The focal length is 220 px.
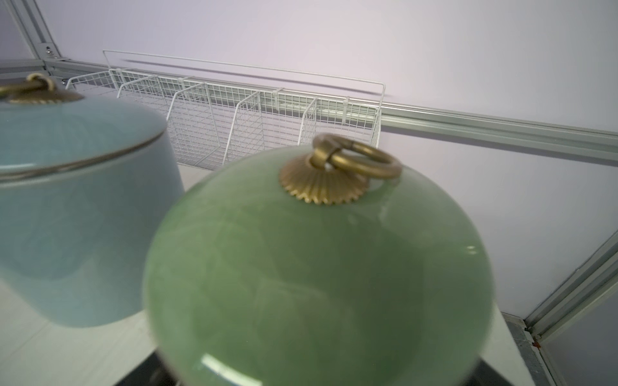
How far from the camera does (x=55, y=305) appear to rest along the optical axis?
0.331ft

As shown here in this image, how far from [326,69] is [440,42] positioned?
0.530ft

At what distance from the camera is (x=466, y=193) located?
15.72 inches

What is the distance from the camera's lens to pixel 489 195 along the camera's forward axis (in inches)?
15.30

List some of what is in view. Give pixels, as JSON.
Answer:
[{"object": "top green canister", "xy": [317, 267]}]

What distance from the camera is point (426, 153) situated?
1.265 feet

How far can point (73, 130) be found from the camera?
83mm

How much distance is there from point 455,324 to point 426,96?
0.345 m

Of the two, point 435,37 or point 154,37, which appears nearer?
point 435,37

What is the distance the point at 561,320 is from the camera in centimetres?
46.2

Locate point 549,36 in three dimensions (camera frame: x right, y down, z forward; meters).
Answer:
(0.295, -0.174, 0.266)

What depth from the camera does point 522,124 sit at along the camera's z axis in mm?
311

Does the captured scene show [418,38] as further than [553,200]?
No

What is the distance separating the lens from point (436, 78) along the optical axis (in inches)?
12.50

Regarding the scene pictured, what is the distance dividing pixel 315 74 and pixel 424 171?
25.4 centimetres

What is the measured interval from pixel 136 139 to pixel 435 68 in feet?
1.195

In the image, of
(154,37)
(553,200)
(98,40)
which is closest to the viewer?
(553,200)

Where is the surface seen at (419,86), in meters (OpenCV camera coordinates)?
(0.165, -0.143, 0.328)
